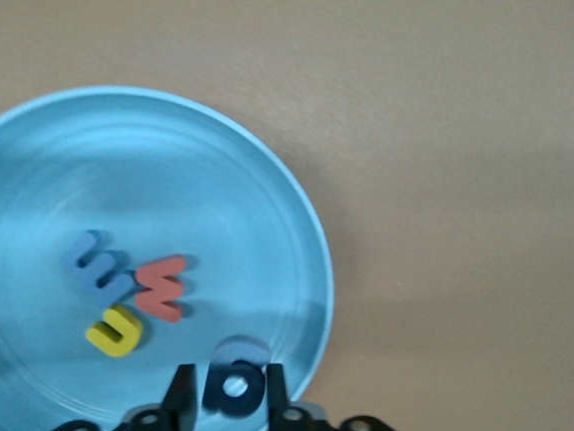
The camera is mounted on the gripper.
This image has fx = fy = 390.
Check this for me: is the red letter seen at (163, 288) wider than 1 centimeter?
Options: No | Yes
Yes
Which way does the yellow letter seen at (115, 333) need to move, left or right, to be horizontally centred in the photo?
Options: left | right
right
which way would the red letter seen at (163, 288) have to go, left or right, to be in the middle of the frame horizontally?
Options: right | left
right
